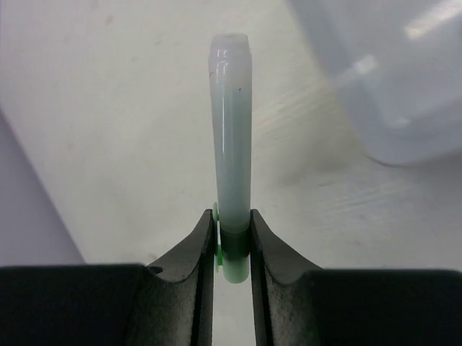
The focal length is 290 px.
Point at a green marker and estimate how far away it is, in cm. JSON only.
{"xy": [229, 59], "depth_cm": 8.8}
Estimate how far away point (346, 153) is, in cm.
16.8
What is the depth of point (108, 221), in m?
0.465
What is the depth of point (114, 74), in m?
0.296
